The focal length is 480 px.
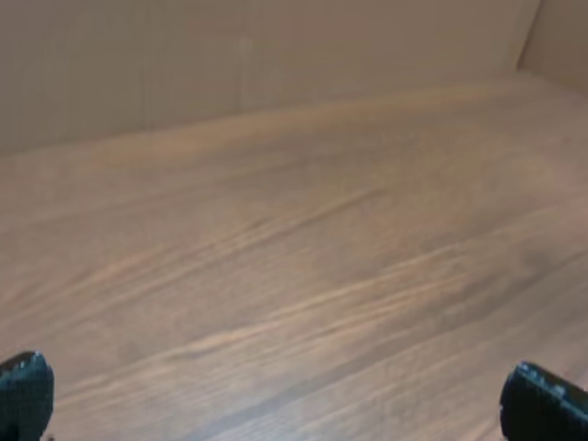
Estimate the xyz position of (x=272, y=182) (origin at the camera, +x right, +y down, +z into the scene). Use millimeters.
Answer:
(-28, -47, 589)

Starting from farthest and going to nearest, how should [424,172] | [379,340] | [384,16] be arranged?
[384,16]
[424,172]
[379,340]

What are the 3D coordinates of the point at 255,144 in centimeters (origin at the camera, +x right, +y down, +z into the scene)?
(-5.3, -10.6, 65.9)

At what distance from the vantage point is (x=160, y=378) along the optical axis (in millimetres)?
362

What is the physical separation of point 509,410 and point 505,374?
34.5cm

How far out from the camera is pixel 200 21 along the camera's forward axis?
24.02 inches

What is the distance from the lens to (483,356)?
41.3 cm

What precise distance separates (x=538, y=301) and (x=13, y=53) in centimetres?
61.7

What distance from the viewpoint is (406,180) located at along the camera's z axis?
24.62 inches

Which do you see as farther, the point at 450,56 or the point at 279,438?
the point at 450,56

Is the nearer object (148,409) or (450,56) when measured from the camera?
(148,409)

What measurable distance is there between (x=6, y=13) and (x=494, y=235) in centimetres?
59.1

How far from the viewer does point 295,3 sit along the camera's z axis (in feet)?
2.187

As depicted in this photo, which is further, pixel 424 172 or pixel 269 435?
pixel 424 172

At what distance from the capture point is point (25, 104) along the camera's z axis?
558 millimetres

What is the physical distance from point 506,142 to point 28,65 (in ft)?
2.210

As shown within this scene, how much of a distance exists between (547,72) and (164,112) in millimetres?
787

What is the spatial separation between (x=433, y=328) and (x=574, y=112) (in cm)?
65.5

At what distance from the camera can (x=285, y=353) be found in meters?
0.393

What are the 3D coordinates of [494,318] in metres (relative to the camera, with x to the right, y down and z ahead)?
(0.187, 0.091, 0.450)

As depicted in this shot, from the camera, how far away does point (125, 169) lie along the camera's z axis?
1.901ft

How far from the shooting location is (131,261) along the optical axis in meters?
0.455

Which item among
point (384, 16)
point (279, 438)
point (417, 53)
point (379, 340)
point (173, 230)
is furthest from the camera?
point (417, 53)
